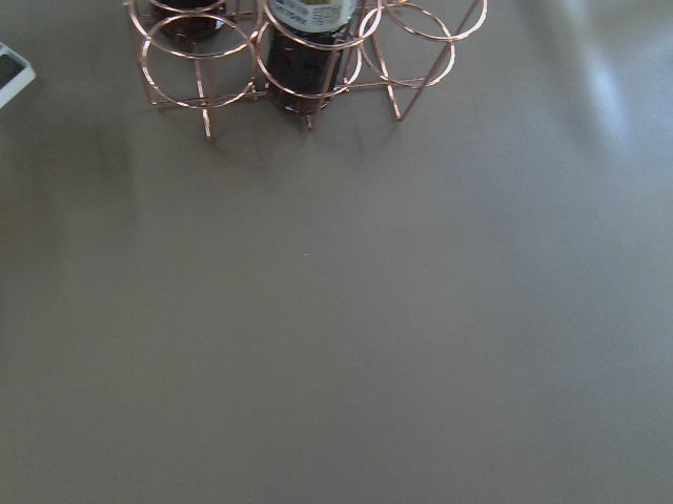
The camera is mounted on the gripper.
> Answer this for the image: the spot at (469, 130) closer to the camera than the spot at (240, 450)?
A. No
B. Yes
A
> Answer this for the image: the spot at (72, 479) closer to the camera than the spot at (643, 143)?
A. No
B. Yes
B
> Answer this for the image: the spot at (512, 212) closer to the camera than the spot at (419, 415)?
A. No
B. Yes
A
> what is distance of the spot at (337, 235) to the camera
A. 56.1 in
B. 30.6 in
C. 16.7 in
C
> Distance from the spot at (469, 130) to the spot at (337, 235)?
A. 29.6 in
B. 7.0 in
C. 3.4 in
D. 14.4 in
B
